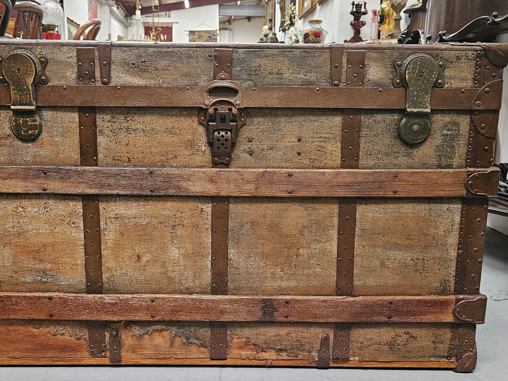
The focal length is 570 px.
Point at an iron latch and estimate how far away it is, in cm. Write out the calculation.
Pixel: (417, 94)
Edges: (412, 144), (421, 52)
Apparent span = sqrt((421 - 412)^2 + (144 - 52)^2) = 92 px
Actual span ≈ 16.1 cm
Distance = focal length * actual span / apparent span = 570 * 16.1 / 92 = 99.8 cm
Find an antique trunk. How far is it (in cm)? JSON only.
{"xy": [222, 200], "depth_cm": 103.2}
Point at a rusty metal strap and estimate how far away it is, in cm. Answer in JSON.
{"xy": [194, 96], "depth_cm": 100.5}
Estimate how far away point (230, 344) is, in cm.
106.8
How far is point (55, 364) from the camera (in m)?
1.06
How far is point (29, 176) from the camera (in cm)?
101.8
